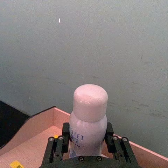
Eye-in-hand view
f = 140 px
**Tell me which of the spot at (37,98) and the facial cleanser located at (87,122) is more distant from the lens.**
spot at (37,98)

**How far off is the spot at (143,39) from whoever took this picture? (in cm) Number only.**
28.9

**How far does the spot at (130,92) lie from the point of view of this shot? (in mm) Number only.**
329

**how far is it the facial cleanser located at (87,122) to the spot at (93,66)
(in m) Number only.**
0.249

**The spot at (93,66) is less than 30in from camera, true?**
yes

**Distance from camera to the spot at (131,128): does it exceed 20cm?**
yes

